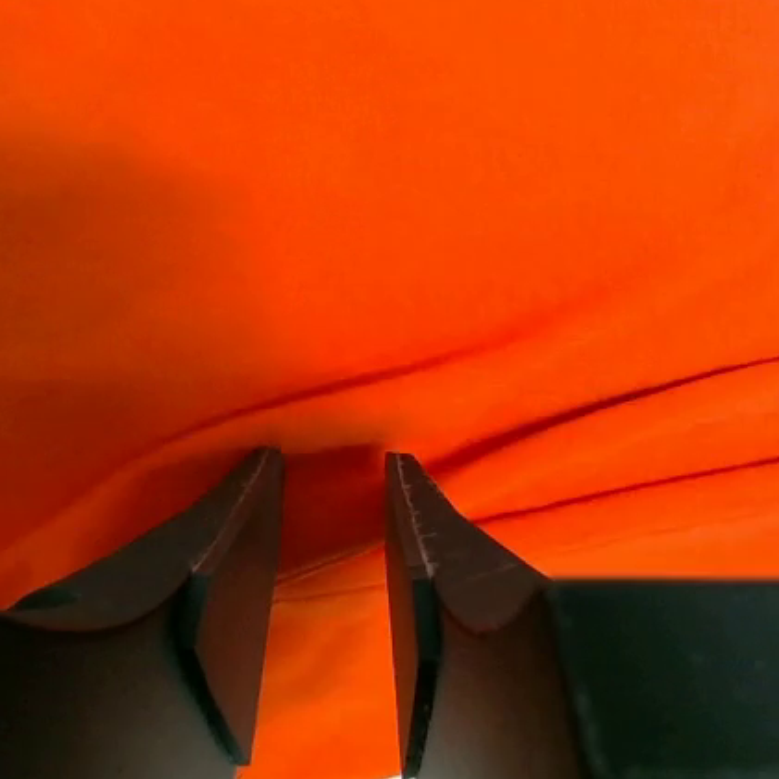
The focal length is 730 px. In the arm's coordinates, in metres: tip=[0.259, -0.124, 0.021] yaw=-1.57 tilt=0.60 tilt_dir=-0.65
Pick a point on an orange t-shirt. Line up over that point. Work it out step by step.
Orange t-shirt: pixel (594, 235)
Spot straight below the gripper: (314, 447)
Error right in the picture ≈ 0.067 m
Error up in the picture ≈ 0.041 m
Picture right, in the arm's axes = (cos(yaw), sin(yaw)) = (cos(-1.57), sin(-1.57)) = (0.001, -1.000)
Picture up, in the arm's axes = (-sin(yaw), cos(yaw)) = (1.000, 0.001)
Move = error right × picture right + error up × picture up = 0.067 × (0.001, -1.000) + 0.041 × (1.000, 0.001) = (0.041, -0.067) m
Target = tip + move = (0.259, -0.124) + (0.041, -0.067) = (0.300, -0.191) m
Distance to move = √(0.041² + (-0.067)²) = 0.079 m
Lined up to begin with (within 0.02 m)? 0.079 ≥ 0.02, so no
